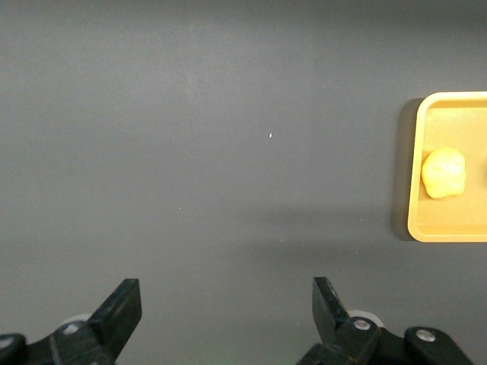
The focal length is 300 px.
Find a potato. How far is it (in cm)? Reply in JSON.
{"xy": [443, 172], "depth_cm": 48.7}
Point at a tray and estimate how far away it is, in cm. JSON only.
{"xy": [415, 220], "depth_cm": 53.0}
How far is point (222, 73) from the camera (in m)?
0.519
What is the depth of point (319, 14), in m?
0.498
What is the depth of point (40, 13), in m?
0.510
